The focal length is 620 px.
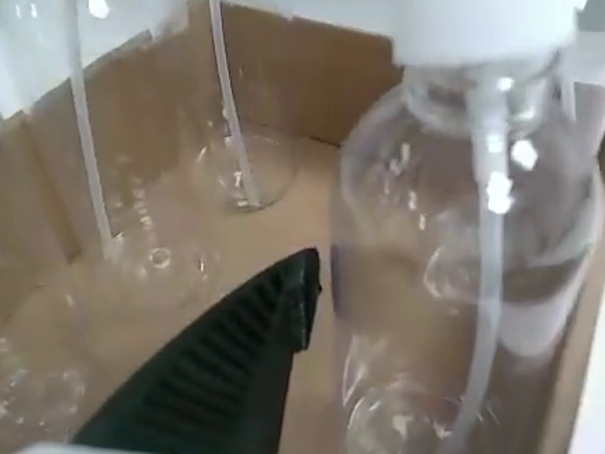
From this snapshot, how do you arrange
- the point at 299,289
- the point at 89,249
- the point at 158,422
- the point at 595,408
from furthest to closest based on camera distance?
the point at 89,249
the point at 595,408
the point at 299,289
the point at 158,422

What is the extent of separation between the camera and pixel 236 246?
0.21 meters

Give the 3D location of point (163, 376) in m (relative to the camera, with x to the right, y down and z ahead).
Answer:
(-0.021, 0.022, 0.099)

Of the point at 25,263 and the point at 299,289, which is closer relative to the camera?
the point at 299,289

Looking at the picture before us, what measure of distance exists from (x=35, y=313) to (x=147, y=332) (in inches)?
1.36

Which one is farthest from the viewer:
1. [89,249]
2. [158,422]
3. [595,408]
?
[89,249]

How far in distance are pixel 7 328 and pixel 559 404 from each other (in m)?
0.16

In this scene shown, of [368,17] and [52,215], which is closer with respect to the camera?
[52,215]

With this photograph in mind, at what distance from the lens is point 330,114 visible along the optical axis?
0.24 metres

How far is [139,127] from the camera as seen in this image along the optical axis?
0.21 meters

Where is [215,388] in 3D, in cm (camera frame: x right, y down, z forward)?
(-1.3, 2.4, 9.8)

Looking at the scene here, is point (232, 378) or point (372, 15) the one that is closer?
point (232, 378)

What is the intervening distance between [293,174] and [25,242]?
0.09 m

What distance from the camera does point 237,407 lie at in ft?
0.32

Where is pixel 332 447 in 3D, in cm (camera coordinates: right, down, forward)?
(0.8, 5.6, 16.3)

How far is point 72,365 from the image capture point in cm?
18.6

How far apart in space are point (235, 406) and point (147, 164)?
14.3cm

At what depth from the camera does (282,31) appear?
210 millimetres

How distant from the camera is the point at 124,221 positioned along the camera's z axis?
0.721 ft

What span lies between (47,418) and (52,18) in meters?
0.10

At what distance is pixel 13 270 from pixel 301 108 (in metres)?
0.11

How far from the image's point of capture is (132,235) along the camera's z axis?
217 millimetres

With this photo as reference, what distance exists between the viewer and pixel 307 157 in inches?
9.69
